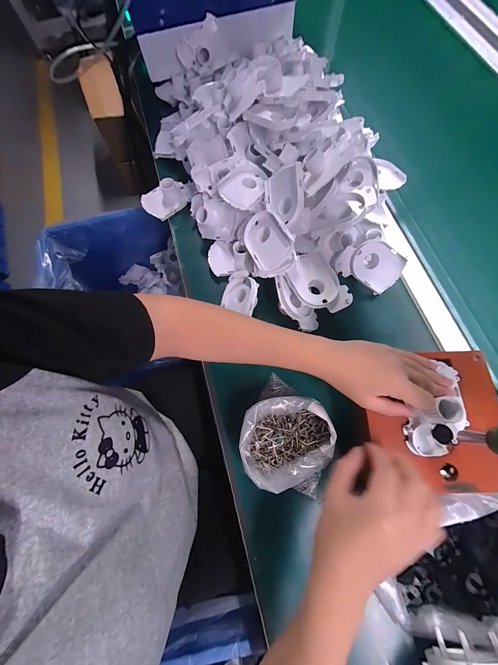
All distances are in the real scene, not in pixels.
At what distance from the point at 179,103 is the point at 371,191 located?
1.379ft

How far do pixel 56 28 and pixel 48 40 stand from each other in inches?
5.53

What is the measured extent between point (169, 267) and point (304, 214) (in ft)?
1.693

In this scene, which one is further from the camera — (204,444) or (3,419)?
(204,444)

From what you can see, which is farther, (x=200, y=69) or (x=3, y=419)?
(x=200, y=69)

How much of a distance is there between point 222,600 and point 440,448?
46.5cm

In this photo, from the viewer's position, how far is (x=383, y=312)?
40.6cm

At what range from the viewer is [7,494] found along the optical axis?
17.6 centimetres

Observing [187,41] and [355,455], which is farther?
[187,41]

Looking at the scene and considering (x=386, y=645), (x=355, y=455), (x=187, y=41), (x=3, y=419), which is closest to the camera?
(x=3, y=419)

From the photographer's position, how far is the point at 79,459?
21.9 cm

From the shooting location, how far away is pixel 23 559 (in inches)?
7.02

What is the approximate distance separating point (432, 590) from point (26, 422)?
1.463 ft

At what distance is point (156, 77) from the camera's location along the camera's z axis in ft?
1.863

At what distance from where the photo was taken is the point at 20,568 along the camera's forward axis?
0.575 feet

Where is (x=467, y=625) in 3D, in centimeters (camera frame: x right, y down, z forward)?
(23.2, 31.1, 27.1)

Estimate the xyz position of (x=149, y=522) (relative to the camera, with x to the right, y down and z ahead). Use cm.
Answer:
(-10.8, 20.4, 27.5)

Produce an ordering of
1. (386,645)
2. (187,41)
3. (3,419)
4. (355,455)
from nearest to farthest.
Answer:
(3,419) < (355,455) < (386,645) < (187,41)

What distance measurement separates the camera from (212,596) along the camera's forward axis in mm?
453

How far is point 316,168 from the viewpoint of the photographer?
36.4 centimetres

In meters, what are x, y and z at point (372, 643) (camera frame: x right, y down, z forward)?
(0.137, 0.346, 0.283)

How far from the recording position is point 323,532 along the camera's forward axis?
0.701 ft

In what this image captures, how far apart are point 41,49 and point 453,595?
2.771 m
